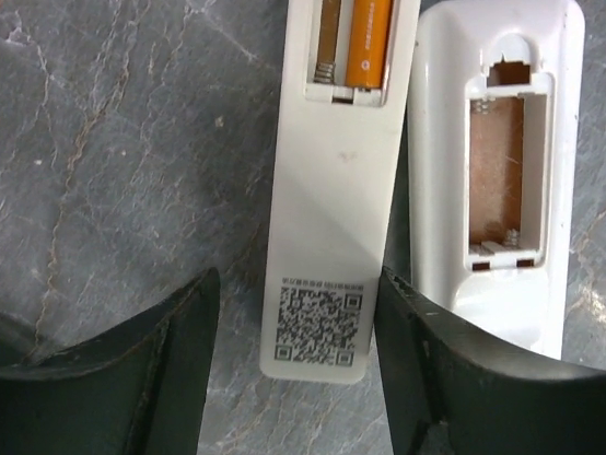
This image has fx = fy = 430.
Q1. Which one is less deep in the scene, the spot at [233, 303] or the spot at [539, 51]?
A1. spot at [539, 51]

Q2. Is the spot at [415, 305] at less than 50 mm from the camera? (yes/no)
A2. no

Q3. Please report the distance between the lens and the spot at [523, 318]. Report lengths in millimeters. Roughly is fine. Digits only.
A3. 134

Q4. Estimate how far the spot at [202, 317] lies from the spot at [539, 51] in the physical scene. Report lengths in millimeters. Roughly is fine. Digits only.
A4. 119

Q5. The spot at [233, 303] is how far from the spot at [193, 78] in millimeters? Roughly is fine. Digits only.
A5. 78

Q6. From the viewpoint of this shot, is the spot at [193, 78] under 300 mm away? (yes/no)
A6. yes

